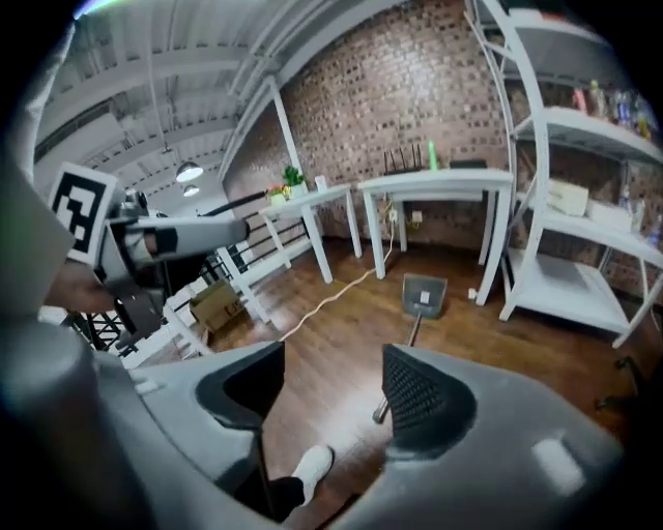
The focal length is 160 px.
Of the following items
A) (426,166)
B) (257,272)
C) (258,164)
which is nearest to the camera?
(426,166)

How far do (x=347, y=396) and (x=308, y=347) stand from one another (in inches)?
14.33

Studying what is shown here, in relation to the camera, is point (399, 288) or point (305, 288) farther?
point (305, 288)

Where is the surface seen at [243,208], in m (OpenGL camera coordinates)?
(-2.761, 1.727, -4.267)

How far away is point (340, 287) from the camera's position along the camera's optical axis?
4.178 ft

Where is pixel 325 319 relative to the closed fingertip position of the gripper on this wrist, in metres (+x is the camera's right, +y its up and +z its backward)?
(-0.046, -0.311, -0.898)

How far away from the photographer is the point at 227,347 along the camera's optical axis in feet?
3.095

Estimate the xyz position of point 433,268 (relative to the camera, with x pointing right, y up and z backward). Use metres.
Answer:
(0.818, -0.033, -1.157)

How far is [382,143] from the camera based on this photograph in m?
1.124

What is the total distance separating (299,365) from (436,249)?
1449 millimetres

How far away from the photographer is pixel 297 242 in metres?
2.295

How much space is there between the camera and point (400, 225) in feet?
4.558

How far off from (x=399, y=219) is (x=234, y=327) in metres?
1.743

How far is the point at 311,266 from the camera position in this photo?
173.8 cm

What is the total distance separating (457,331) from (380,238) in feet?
2.457

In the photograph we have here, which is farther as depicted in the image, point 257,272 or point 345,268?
point 257,272

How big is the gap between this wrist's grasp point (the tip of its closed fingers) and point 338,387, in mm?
718

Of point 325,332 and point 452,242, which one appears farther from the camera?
point 452,242

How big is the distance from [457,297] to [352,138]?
1.618 m

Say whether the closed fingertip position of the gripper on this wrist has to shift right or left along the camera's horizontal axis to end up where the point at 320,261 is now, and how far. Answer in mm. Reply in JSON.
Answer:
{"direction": "left", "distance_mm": 100}

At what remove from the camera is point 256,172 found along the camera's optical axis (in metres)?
2.743

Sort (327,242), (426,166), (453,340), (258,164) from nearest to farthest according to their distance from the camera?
1. (453,340)
2. (426,166)
3. (327,242)
4. (258,164)

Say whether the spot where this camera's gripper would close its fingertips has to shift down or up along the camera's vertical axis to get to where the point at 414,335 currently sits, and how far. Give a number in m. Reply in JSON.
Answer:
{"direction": "down", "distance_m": 0.320}

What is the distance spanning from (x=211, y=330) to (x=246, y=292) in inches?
24.83

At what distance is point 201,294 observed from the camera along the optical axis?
4.049 ft

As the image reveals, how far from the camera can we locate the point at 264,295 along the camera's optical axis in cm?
144.7

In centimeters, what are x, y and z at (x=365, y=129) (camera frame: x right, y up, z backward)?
(28.3, 122.0, -114.0)
